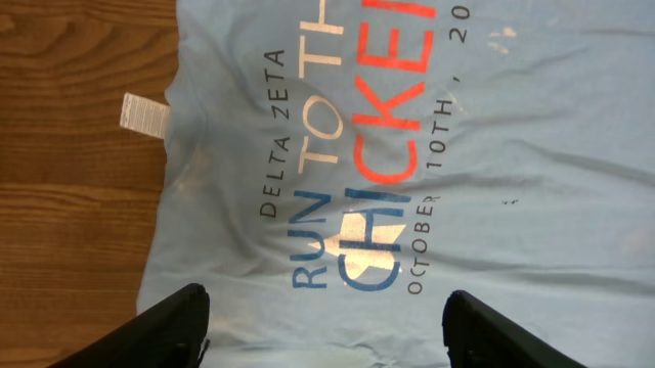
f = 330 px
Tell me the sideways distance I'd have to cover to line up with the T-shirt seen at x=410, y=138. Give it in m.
Right by 0.069 meters

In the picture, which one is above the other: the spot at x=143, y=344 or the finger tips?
The finger tips

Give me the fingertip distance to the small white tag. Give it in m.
0.230 meters

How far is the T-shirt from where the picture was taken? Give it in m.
0.277 meters

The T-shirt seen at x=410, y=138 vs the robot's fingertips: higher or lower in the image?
Higher

